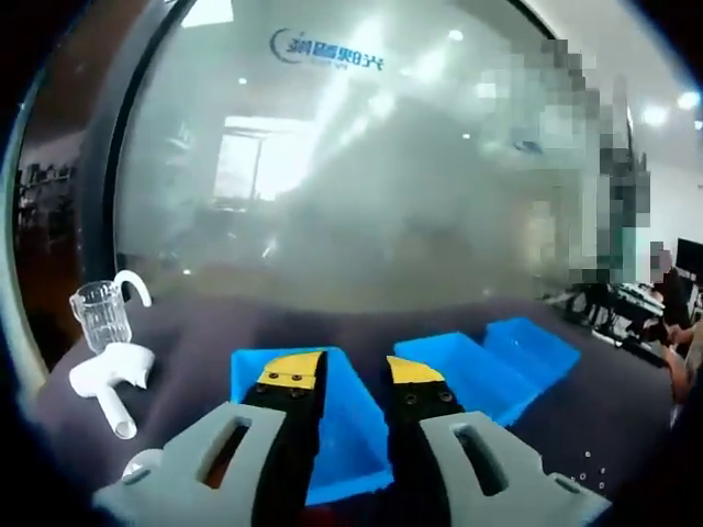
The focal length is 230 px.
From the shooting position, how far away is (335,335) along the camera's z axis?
15.52 inches

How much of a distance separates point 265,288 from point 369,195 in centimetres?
27.7

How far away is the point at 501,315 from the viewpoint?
1.830ft

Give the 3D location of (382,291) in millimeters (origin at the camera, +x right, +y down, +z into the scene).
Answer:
(54, 77, 509)

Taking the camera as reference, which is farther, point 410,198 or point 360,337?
point 410,198

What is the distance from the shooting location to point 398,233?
19.15 inches

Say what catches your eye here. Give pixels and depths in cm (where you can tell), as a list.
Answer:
- frosted glass wall [363,176]
- table [199,340]: 26.9 cm
- glass mug [101,313]

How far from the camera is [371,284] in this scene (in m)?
0.498

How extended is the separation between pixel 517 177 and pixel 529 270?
0.345 meters

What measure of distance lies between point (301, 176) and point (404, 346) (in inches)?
13.26

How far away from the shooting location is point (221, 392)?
19.2cm

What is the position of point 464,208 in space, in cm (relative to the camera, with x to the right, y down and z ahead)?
(25.7, -11.8, 51.9)

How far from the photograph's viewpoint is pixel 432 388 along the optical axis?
76 millimetres

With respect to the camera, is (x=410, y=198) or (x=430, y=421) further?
(x=410, y=198)

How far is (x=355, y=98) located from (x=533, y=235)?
0.703 meters

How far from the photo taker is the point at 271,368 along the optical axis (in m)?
0.087

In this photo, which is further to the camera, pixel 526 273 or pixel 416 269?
pixel 526 273

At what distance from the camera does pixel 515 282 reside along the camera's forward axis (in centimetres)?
66.1
